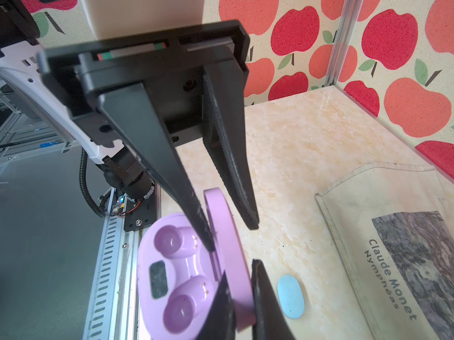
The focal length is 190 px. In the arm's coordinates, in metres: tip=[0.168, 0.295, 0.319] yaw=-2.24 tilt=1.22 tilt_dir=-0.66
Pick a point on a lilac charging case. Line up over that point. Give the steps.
Lilac charging case: at (181, 272)
Where the gripper would land: (243, 272)
Offset right in the picture: about -0.036 m
Offset up in the picture: about 0.003 m
Picture right, in the arm's axes = (cos(yaw), sin(yaw)) = (cos(-2.24), sin(-2.24)) = (-0.620, -0.784)
Picture up, in the arm's axes = (-sin(yaw), cos(yaw)) = (0.784, -0.620)
Move = offset right * picture right + offset up * picture up = -0.036 * (-0.620, -0.784) + 0.003 * (0.784, -0.620) = (0.025, 0.026) m
Goal = tip + move = (0.168, 0.295) + (0.025, 0.026) = (0.193, 0.321) m
Distance to move = sqrt(0.025^2 + 0.026^2) = 0.036 m
Already lined up (within 0.02 m)? 0.036 >= 0.02, so no
